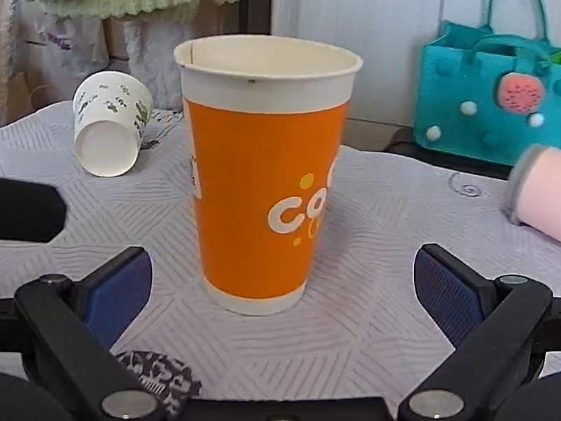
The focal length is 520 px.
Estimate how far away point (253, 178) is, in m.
0.234
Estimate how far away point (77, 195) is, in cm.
37.5
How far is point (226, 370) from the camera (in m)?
0.232
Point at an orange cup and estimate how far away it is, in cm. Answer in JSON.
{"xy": [267, 174], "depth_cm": 23.4}
